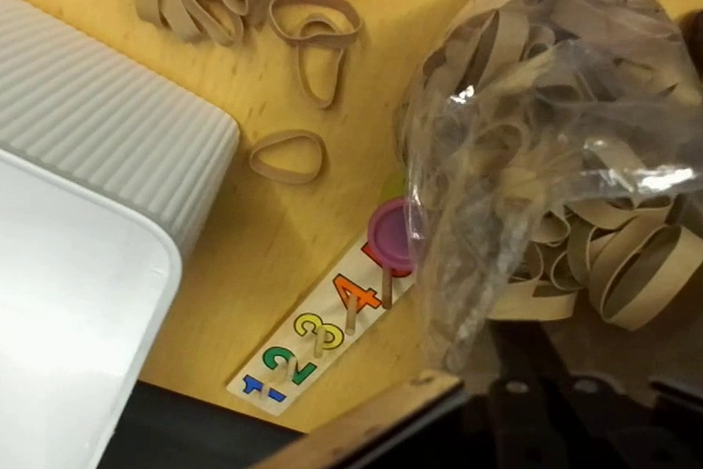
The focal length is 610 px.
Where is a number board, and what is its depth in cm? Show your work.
Position in the image: (270, 383)
Edges: (294, 311), (340, 353)
Size in pixels = √((340 − 294)² + (353 − 311)²) = 62 px
Physical size ≈ 5.1 cm
Depth = focal length × physical size ÷ size in pixels = 610 × 5.1 ÷ 62 = 50.2 cm
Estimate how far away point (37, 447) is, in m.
0.466
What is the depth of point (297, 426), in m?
0.544
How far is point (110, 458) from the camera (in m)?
0.571
